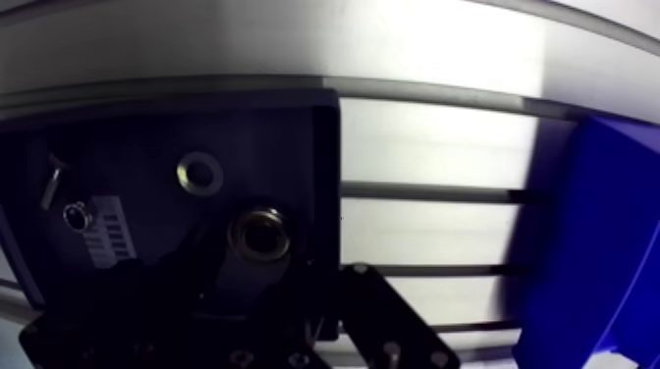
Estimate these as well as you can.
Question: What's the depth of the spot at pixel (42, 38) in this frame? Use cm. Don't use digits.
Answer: Fourteen centimetres.

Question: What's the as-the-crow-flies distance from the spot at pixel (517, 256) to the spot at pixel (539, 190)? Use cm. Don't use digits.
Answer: Four centimetres.

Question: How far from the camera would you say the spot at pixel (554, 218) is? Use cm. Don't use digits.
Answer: Eighteen centimetres.

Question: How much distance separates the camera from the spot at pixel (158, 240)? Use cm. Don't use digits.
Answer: Nineteen centimetres.

